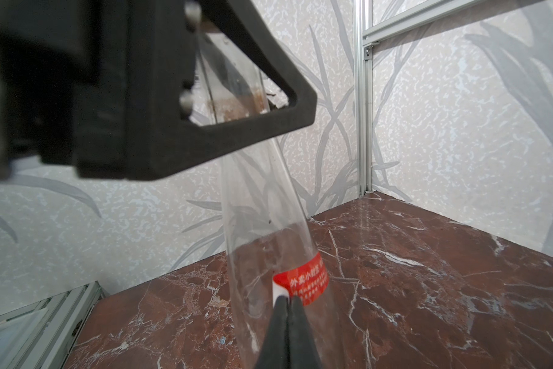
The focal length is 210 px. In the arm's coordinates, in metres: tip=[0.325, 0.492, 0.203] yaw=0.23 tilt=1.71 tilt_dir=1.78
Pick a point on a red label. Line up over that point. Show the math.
Red label: at (307, 281)
Going straight down, the gripper lands at: (288, 304)
Gap right in the picture ≈ 0.010 m
Gap up in the picture ≈ 0.016 m
Picture right, in the arm's axes = (cos(yaw), sin(yaw)) = (cos(0.23), sin(0.23)) = (0.974, 0.228)
Picture up, in the arm's axes = (-sin(yaw), cos(yaw)) = (-0.228, 0.974)
Move = gap right · picture right + gap up · picture up = 0.010 · (0.974, 0.228) + 0.016 · (-0.228, 0.974) = (0.006, 0.018) m
Goal = tip + move = (0.325, 0.492) + (0.006, 0.018) = (0.331, 0.510) m
Distance to move = √(0.006² + 0.018²) = 0.019 m
Lined up already (within 0.02 m)? 0.019 < 0.02, so yes
